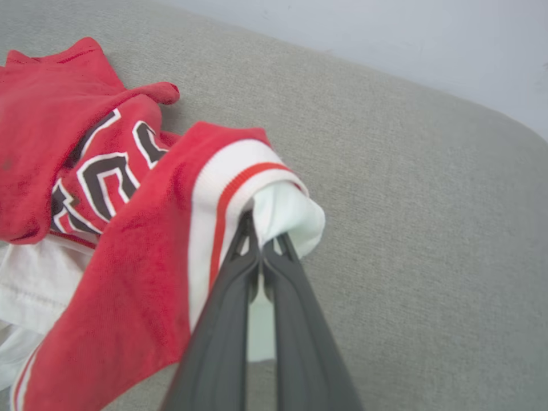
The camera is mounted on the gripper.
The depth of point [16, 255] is 147 mm.
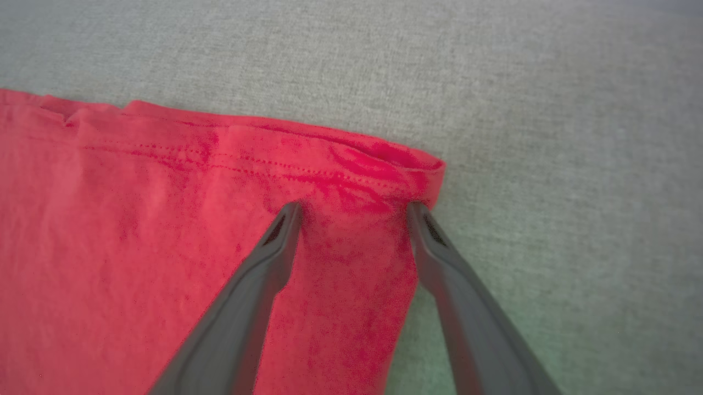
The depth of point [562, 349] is 98 mm.
